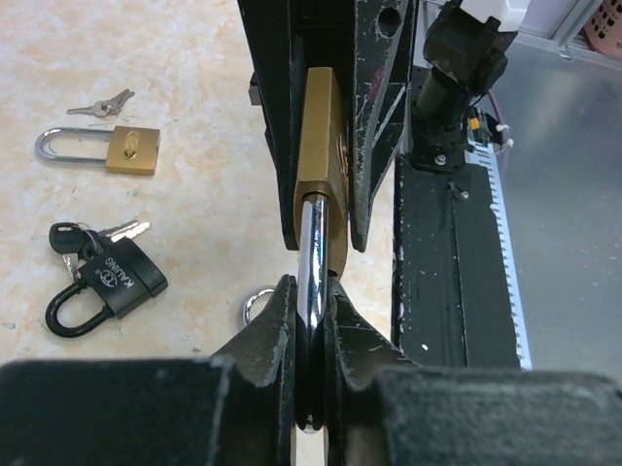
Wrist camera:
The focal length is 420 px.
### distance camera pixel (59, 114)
44.6cm.

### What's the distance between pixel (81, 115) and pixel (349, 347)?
47.3cm.

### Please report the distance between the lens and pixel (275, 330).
9.4cm.

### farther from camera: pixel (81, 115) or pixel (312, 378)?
Pixel (81, 115).

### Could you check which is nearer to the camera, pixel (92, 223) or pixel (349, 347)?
Pixel (349, 347).

